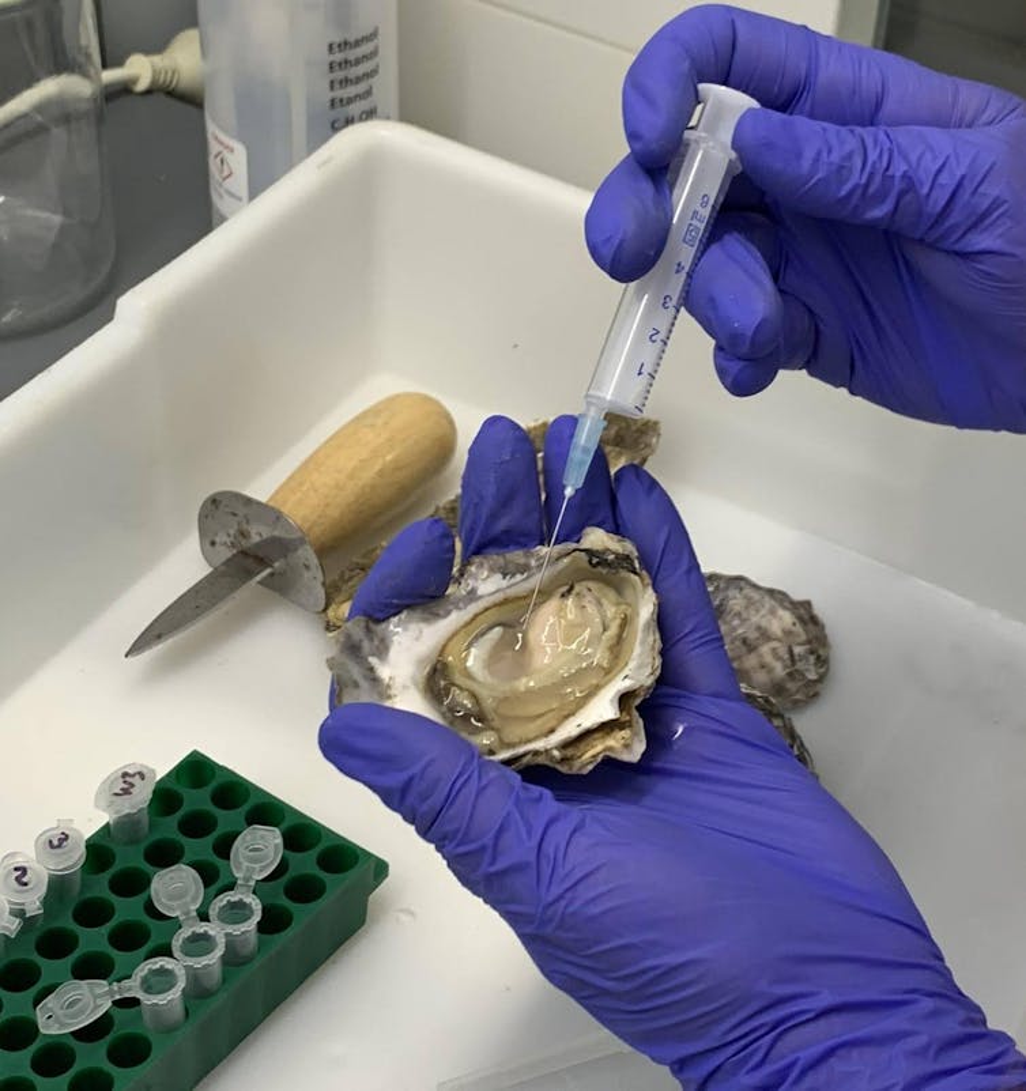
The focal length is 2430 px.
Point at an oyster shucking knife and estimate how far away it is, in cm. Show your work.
Location: (313, 510)
Edges: (125, 655), (447, 412)
Apparent size = √((447 - 125)² + (655 - 412)²) = 403 px
Physical size ≈ 12.2 cm
Depth = focal length × physical size / apparent size = 2430 × 12.2 / 403 = 73.6 cm
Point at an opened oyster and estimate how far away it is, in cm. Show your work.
Location: (521, 664)
Edges: (334, 669), (657, 642)
Apparent size = √((657 - 334)² + (669 - 642)²) = 324 px
Physical size ≈ 8.6 cm
Depth = focal length × physical size / apparent size = 2430 × 8.6 / 324 = 64.5 cm
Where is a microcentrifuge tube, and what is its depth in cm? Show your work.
Location: (102, 995)
Edges: (36, 1014), (184, 988)
Apparent size = √((184 - 36)² + (1014 - 988)²) = 150 px
Physical size ≈ 3.7 cm
Depth = focal length × physical size / apparent size = 2430 × 3.7 / 150 = 59.9 cm
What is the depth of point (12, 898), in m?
0.623
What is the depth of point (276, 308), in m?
0.775
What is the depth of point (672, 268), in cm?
62.6
